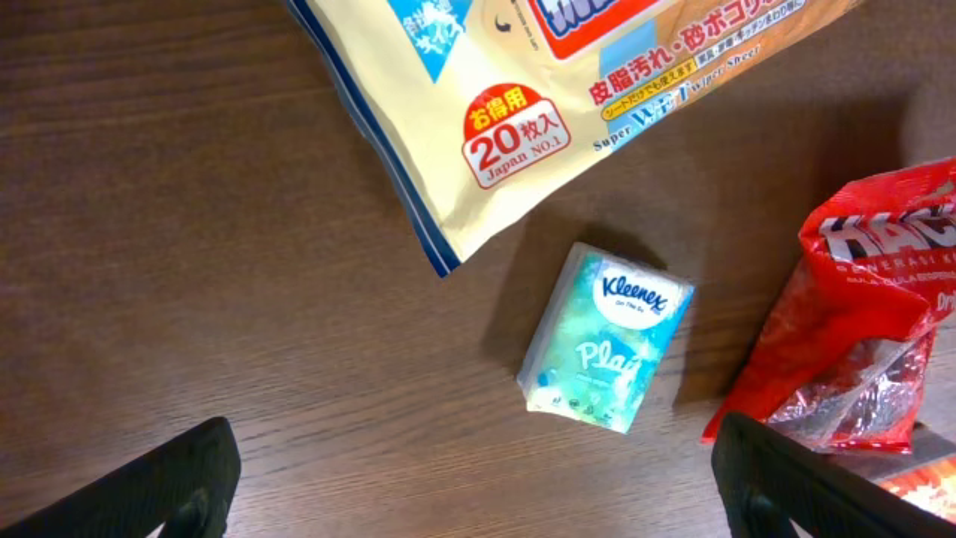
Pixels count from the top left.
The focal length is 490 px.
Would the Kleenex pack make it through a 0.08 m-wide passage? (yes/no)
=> Yes.
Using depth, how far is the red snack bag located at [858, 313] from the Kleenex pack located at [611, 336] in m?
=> 0.099 m.
